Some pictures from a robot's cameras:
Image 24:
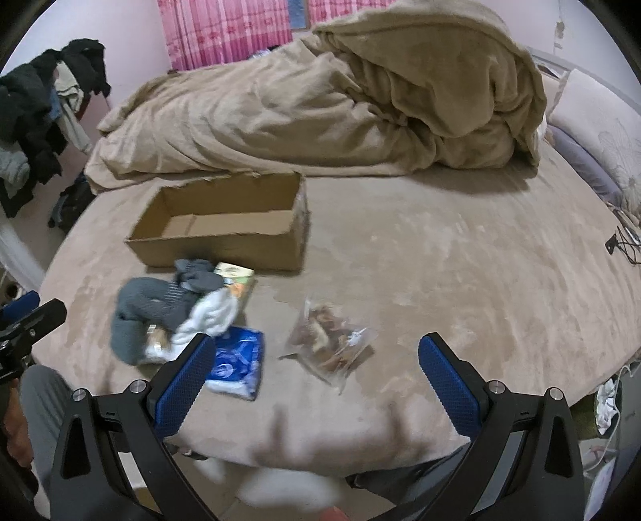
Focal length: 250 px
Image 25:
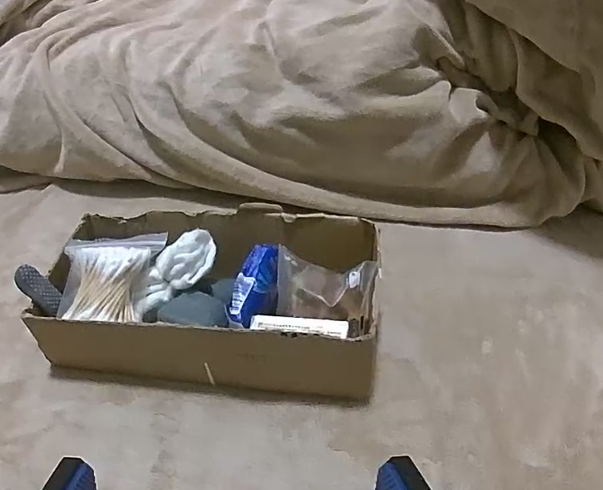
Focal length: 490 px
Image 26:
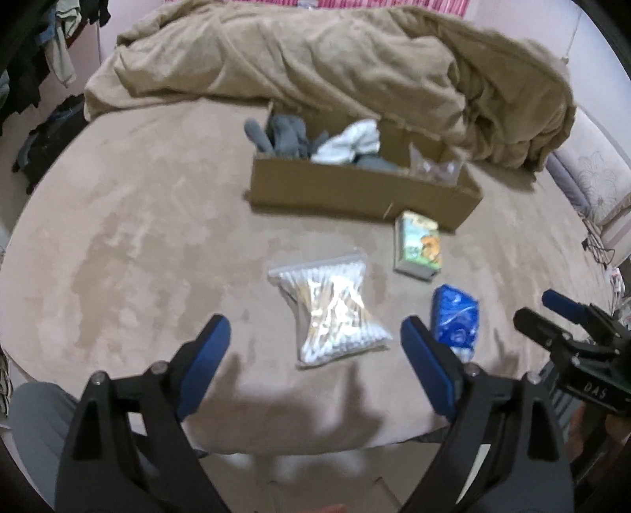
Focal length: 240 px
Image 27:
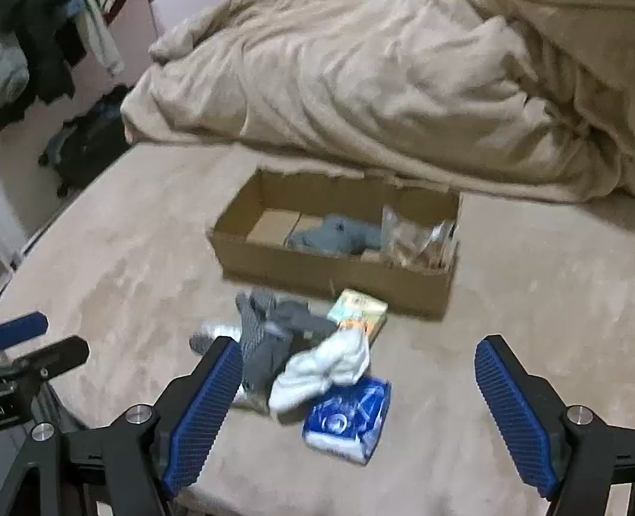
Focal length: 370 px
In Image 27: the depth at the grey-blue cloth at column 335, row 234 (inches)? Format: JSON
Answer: {"answer_in": 14.8}
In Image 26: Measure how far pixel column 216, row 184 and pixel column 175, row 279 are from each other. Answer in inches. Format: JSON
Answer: {"answer_in": 4.7}
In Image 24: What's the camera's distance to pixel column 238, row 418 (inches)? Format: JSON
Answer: {"answer_in": 8.2}
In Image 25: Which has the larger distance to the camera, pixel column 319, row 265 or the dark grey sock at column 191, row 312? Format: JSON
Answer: {"answer": "pixel column 319, row 265"}
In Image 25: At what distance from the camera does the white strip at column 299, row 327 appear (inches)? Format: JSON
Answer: {"answer_in": 12.4}
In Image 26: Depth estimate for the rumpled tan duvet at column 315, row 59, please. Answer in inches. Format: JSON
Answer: {"answer_in": 12.3}
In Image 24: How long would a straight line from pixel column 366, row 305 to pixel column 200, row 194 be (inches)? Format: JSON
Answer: {"answer_in": 11.8}
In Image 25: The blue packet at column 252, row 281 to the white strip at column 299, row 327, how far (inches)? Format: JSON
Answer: {"answer_in": 1.8}
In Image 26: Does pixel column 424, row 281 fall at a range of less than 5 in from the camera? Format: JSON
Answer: {"answer": false}
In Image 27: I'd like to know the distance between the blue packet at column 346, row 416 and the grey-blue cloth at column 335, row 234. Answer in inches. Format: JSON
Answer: {"answer_in": 7.1}
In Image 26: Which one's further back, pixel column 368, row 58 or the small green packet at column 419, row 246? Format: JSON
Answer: {"answer": "pixel column 368, row 58"}
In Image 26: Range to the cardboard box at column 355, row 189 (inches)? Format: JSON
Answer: {"answer_in": 8.7}
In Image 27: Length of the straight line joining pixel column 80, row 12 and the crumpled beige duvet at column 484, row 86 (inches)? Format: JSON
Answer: {"answer_in": 65.0}
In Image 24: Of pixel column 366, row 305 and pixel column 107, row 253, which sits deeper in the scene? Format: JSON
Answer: {"answer": "pixel column 107, row 253"}
